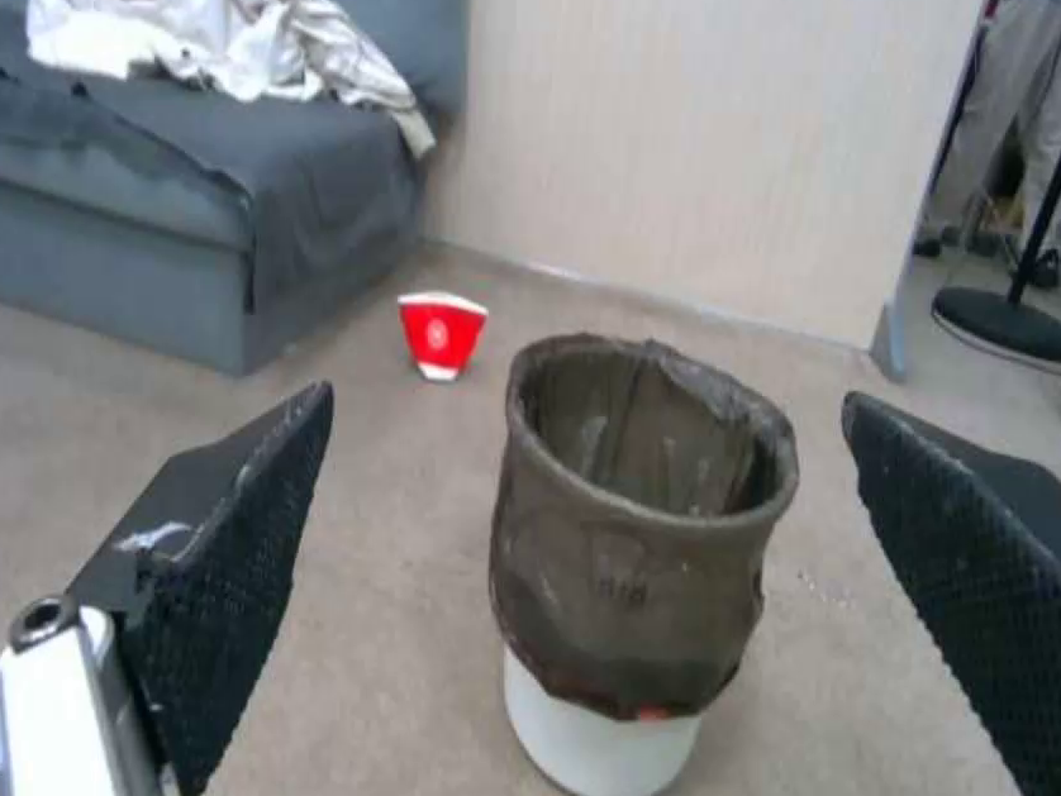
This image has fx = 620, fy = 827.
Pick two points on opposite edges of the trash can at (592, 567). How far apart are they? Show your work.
True span ≈ 22.9 cm
Edges: (490, 557), (761, 586)
Span in the image = √((761 - 490)² + (586 - 557)²) = 273 px
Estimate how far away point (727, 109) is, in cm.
147.5
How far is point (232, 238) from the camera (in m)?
0.89
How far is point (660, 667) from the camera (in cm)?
48.9
